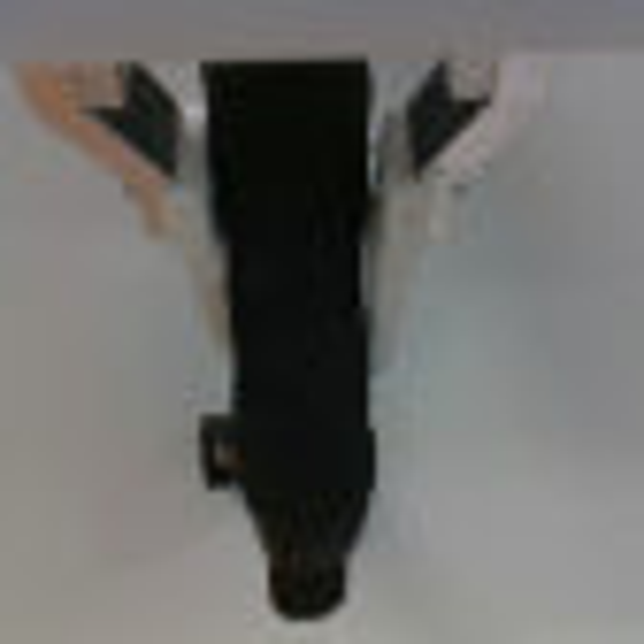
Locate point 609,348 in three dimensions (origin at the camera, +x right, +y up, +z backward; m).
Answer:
(0.132, -0.012, -0.383)

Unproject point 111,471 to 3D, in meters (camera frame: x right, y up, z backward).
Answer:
(-0.100, -0.068, -0.369)

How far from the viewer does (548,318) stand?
0.382 metres

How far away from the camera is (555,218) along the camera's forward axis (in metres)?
0.387

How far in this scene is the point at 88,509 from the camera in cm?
36.6

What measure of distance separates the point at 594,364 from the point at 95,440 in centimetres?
23.4

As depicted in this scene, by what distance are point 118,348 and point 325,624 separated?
0.156 m

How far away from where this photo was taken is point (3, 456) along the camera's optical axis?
36.1 cm

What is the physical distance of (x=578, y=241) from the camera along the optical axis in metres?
0.388

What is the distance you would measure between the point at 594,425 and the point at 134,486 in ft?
0.705

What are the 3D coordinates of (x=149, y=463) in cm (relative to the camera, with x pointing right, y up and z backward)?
(-8.3, -6.5, -37.1)

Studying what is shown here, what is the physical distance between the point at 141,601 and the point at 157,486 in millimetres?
51

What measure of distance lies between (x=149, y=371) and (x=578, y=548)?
8.41 inches

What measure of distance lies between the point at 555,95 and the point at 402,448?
7.32 inches

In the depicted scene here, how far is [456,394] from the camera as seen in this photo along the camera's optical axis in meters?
0.375

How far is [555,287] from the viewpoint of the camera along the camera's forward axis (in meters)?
0.384

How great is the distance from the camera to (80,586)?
1.183ft

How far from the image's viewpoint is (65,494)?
1.198ft
